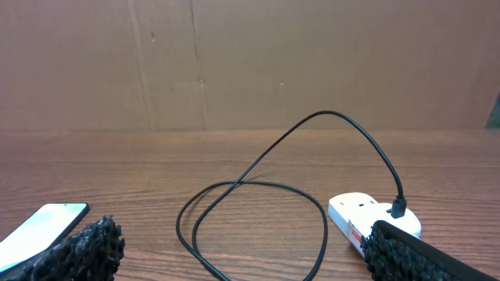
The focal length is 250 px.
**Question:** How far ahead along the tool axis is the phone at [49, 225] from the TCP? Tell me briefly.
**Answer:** 0.19 m or so.

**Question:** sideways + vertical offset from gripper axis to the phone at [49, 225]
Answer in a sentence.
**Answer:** Shift 0.28 m left and 0.18 m down.

